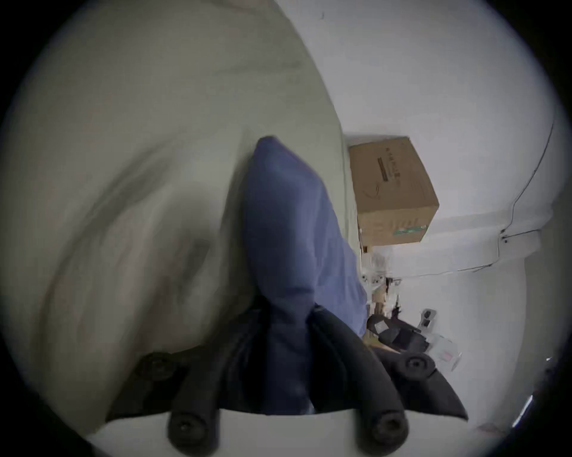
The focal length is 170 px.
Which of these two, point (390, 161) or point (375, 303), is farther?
point (375, 303)

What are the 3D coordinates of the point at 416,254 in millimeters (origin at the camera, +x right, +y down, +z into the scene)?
(1840, 360, 1940)

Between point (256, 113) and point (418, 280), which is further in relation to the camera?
point (418, 280)

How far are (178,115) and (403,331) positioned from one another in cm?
35.2

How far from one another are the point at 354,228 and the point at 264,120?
0.617 m

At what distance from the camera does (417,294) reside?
232.8cm

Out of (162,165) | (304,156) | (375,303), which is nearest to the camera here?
(162,165)

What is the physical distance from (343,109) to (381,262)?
127.4 centimetres

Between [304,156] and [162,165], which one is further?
[304,156]

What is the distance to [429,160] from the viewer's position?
1022 mm

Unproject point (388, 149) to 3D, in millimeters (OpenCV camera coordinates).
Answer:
(710, -559, 962)

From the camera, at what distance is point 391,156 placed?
929mm

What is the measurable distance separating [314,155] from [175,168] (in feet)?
0.793

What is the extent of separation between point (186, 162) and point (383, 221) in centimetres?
103.8

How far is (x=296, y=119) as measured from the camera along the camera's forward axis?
210 millimetres

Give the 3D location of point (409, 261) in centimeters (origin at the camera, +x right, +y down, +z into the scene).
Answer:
(183.6, 48.5, 207.7)

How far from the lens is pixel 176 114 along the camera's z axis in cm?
6.4

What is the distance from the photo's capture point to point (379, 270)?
53.18 inches

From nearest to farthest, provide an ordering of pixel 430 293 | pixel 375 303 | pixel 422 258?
1. pixel 375 303
2. pixel 422 258
3. pixel 430 293

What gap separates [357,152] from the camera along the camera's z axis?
1070 mm

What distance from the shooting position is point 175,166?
0.220ft

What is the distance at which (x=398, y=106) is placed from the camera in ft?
2.403

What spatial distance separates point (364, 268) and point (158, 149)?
0.981m
